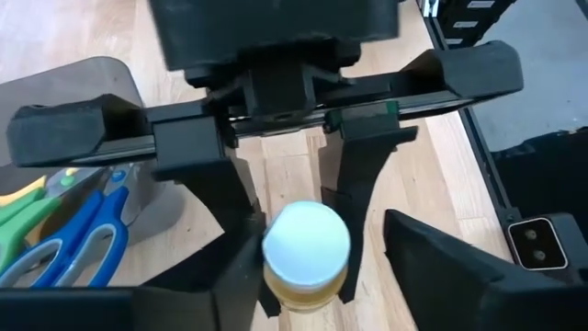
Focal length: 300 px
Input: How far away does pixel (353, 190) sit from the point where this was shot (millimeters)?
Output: 110 mm.
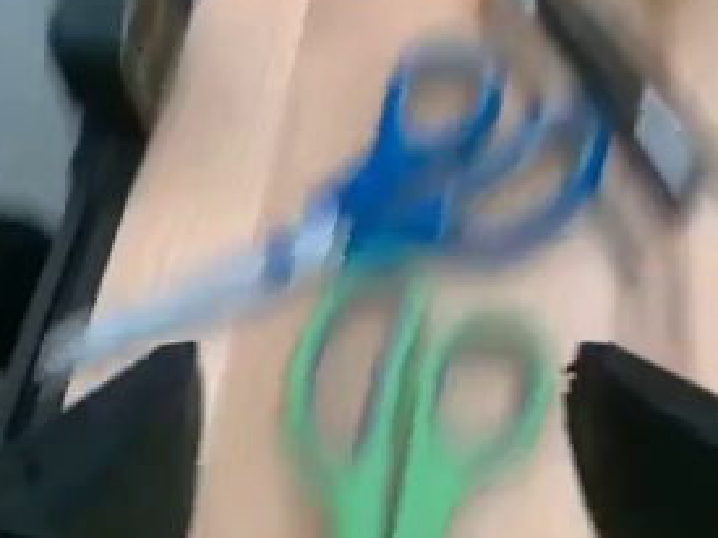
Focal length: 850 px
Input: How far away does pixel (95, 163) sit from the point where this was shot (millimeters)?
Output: 282 mm.
